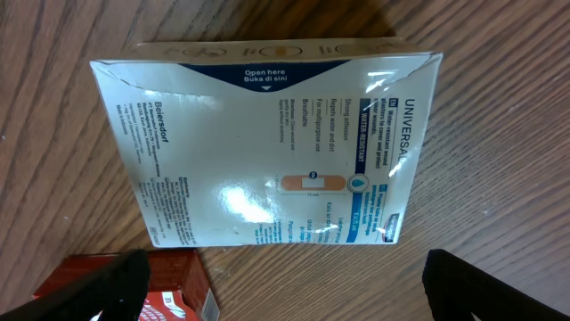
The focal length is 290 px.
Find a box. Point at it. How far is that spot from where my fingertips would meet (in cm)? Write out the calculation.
Where the fingertips would meet: at (281, 265), depth ~ 9.5 cm
Box: at (270, 128), depth ~ 9.9 cm
Ahead = object depth - fingertip depth = 9.9 - 9.5 = 0.4 cm
Right of the fingertips ~ -0.4 cm
Down from the fingertips ~ -4.5 cm
Total distance = sqrt(ahead**2 + right**2 + down**2) = sqrt(0.4**2 + (-0.4)**2 + (-4.5)**2) = 4.5 cm
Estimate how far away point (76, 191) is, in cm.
15.8
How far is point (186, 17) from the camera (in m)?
0.113
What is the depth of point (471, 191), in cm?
16.0
